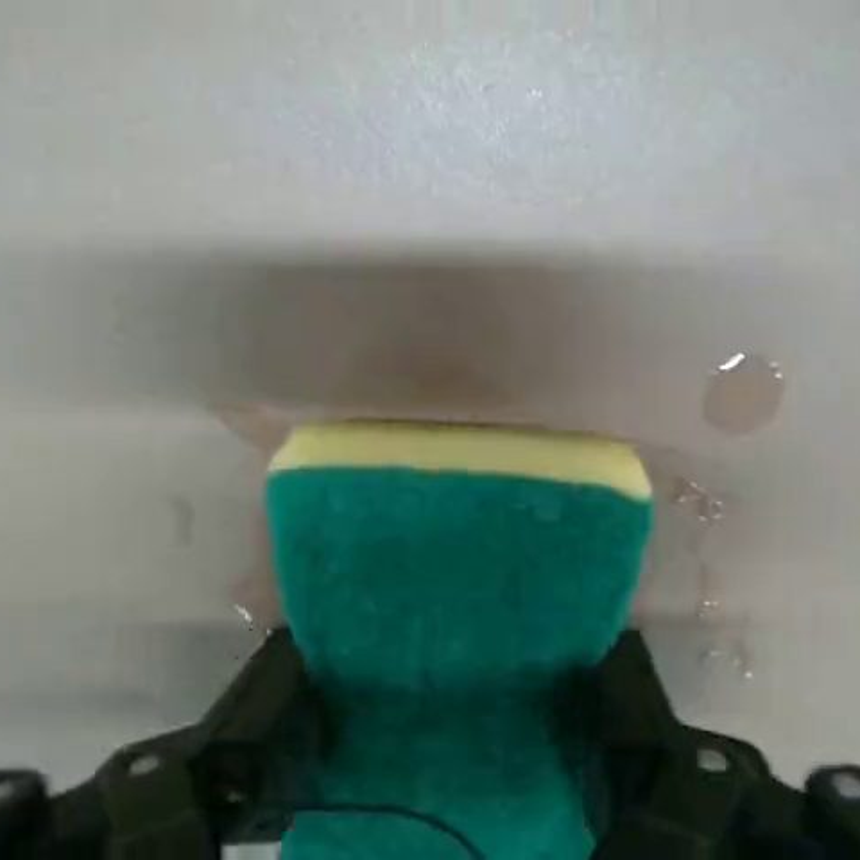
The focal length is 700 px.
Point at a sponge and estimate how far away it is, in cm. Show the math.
Location: (457, 563)
Endpoints: (296, 641), (613, 641)
Size in the image = 613 - 296 = 317 px
True size: about 5.7 cm
Distance from the camera = focal length * true size / size in the image = 700 * 5.7 / 317 = 12.6 cm
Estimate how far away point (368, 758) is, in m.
0.13
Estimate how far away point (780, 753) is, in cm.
17.7
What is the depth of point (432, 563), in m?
0.12
